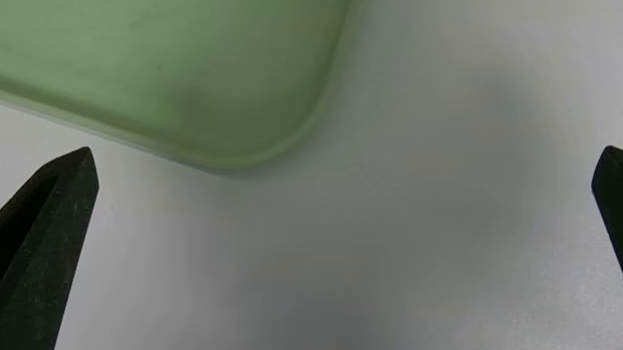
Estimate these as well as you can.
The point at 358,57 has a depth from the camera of 20.9 centimeters.
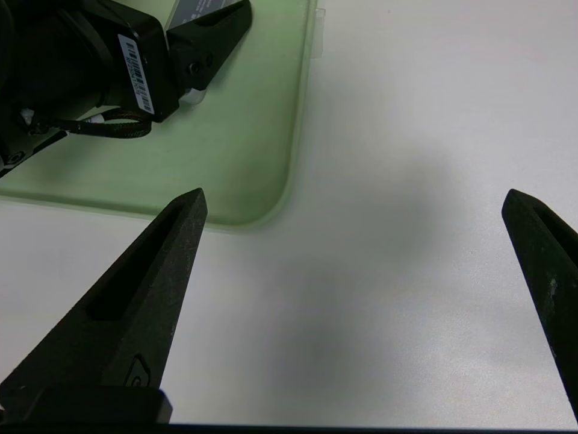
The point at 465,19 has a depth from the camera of 21.4 centimeters.
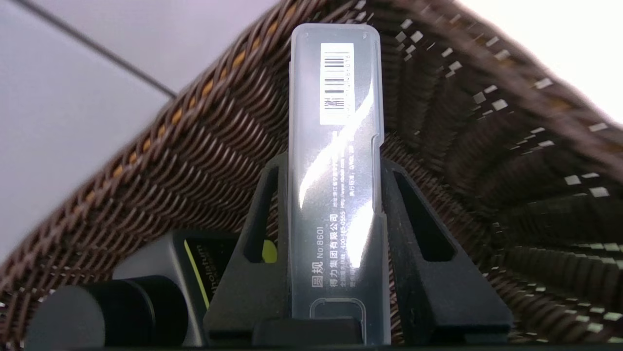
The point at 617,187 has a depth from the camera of 10.0 centimeters.
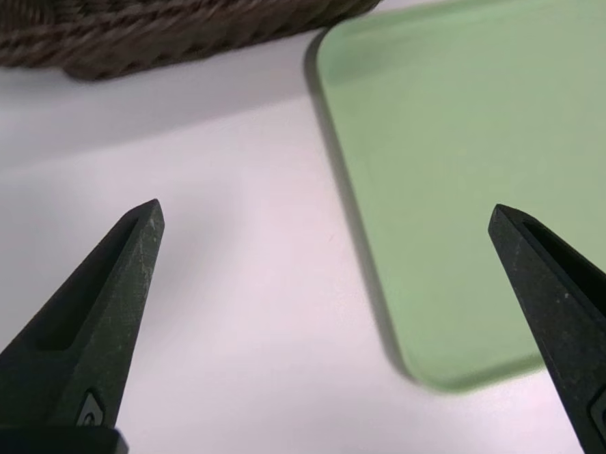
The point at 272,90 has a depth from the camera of 32.1 centimeters.
